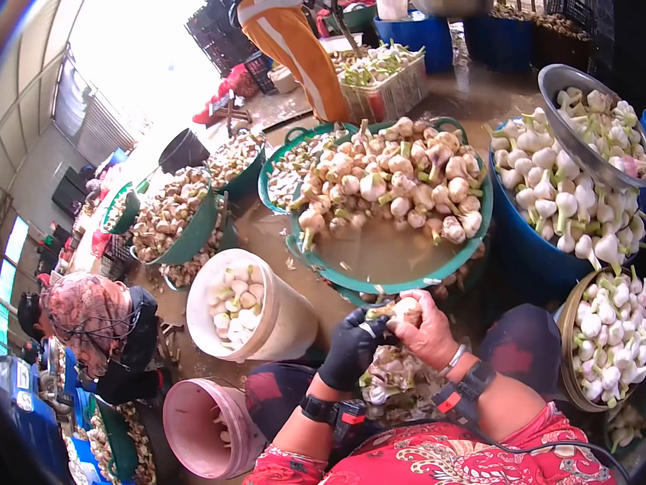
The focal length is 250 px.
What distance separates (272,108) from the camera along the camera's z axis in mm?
1843

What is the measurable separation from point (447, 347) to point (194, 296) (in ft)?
2.307

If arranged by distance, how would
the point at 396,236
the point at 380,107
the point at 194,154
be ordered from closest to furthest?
1. the point at 396,236
2. the point at 380,107
3. the point at 194,154

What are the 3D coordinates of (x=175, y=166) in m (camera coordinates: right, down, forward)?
(-1.019, -0.506, 1.424)

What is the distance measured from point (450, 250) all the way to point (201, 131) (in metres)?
3.545

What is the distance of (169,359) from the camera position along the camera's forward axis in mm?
1043

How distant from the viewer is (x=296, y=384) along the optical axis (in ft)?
1.357

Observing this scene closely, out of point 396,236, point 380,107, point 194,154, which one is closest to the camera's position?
point 396,236

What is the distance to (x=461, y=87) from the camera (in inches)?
47.53

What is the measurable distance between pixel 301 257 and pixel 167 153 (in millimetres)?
1512

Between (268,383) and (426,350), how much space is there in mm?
280

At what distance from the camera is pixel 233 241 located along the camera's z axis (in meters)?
1.165

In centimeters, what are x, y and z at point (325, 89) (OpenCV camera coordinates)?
(-0.2, -65.4, 92.2)

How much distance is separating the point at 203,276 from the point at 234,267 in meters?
0.111

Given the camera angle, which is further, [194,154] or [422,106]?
[194,154]

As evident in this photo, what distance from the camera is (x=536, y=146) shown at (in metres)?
0.401

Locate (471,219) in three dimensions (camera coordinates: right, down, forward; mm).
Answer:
(305, -46, 446)

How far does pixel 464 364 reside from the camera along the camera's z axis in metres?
0.262

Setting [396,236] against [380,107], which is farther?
[380,107]

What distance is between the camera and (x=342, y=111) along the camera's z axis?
3.526 ft

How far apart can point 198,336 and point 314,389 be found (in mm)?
464

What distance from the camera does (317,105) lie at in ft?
3.428

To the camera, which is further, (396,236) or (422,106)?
(422,106)
